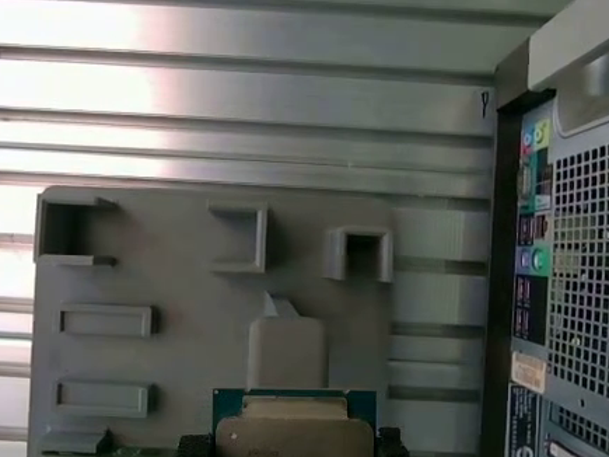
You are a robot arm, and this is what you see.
Along the camera's viewing axis, the worktop at pixel column 235, row 93 is 34.9 centimeters out.
Comparing how far the point at column 308, row 377 and the tray at pixel column 179, row 282 are from the camera, the nearer is the point at column 308, row 377.
Of the pair the point at column 476, row 243 and the point at column 570, row 362, the one farther out is the point at column 476, row 243.
The z-distance from the camera to the point at column 548, row 324 is 29.8 centimeters.
The z-distance from the camera to the point at column 34, row 24 is 34.1 centimeters.
The point at column 214, row 70 sits deeper in the scene than the point at column 570, row 174, by 6.1 centimeters.
